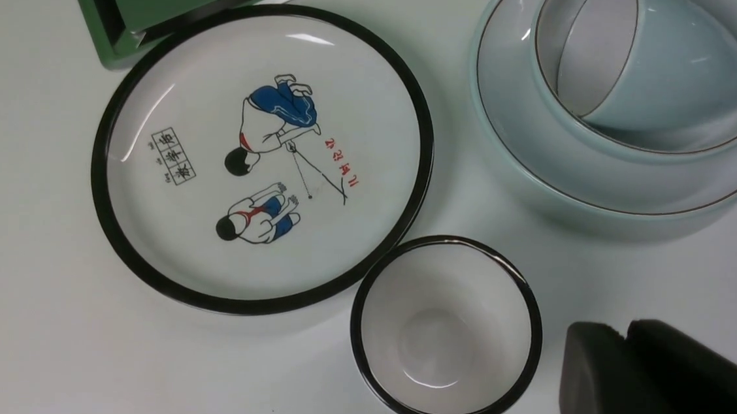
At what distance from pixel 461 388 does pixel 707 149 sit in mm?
167

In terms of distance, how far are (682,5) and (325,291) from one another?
22.5cm

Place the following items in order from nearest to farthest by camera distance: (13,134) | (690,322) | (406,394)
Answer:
(406,394), (690,322), (13,134)

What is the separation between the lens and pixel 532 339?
0.757 ft

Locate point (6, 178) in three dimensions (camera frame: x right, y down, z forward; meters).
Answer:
(-0.213, -0.017, 0.357)

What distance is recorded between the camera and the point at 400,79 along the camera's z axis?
1.115ft

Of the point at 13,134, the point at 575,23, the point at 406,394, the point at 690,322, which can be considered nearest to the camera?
the point at 406,394

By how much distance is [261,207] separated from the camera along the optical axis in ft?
1.095

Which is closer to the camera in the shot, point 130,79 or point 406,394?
point 406,394

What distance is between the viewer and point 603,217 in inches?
12.83

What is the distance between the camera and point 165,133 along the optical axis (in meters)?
0.352

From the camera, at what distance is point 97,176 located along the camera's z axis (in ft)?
1.072

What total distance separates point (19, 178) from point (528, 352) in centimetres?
30.6

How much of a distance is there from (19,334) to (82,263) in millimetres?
48

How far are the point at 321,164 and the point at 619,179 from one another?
0.544 feet

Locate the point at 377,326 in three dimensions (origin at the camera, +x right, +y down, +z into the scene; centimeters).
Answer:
(0.4, 5.1, 25.1)

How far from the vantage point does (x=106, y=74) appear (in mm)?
379

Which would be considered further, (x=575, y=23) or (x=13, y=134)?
(x=13, y=134)

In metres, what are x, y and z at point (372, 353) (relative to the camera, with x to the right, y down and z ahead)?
(0.001, 0.060, 0.240)

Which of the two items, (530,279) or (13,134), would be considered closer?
(530,279)

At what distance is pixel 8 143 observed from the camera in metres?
0.366

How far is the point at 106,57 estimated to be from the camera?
1.252 feet

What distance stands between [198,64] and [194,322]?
0.506 ft
